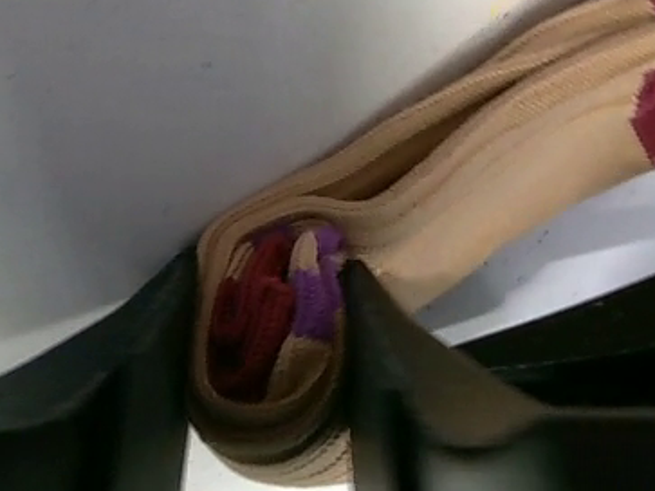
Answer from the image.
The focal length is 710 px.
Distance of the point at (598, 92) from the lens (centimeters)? ~16.5cm
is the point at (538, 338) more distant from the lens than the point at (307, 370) yes
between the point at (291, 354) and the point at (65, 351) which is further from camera the point at (291, 354)
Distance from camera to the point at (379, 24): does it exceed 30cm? no
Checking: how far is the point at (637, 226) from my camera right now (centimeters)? ~28.8cm
